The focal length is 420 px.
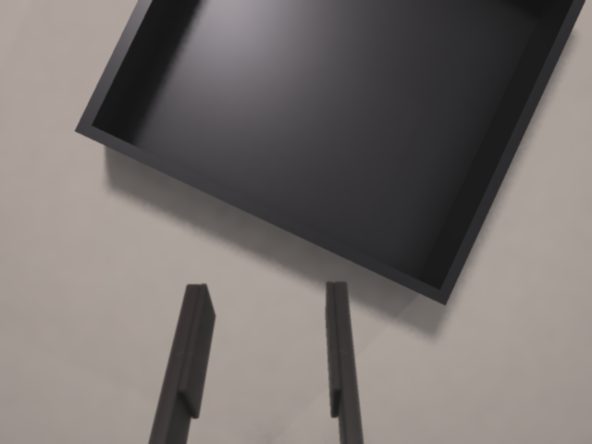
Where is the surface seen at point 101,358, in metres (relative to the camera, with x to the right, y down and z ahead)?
(-0.102, 0.072, 0.218)

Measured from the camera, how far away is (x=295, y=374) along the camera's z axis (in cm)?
22.5

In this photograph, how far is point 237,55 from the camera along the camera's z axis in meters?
0.219

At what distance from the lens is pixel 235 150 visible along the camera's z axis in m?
0.219

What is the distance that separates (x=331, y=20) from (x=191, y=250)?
143 millimetres

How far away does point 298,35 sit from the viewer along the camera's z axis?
8.69 inches

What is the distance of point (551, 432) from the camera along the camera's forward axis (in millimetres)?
234

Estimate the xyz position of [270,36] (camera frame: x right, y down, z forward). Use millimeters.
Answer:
(-13, -98, 220)

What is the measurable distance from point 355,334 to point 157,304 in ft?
0.352

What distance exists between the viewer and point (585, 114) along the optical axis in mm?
234

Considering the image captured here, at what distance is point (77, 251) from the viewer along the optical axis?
217mm

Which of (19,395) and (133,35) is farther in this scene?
(19,395)

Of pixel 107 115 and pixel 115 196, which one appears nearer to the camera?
pixel 107 115

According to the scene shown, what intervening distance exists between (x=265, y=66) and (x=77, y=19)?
0.101 metres

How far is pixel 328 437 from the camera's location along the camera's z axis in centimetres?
22.6

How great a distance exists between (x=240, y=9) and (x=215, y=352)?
0.182 m

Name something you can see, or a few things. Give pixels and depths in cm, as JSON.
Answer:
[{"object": "tray", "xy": [338, 115], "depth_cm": 22.2}]
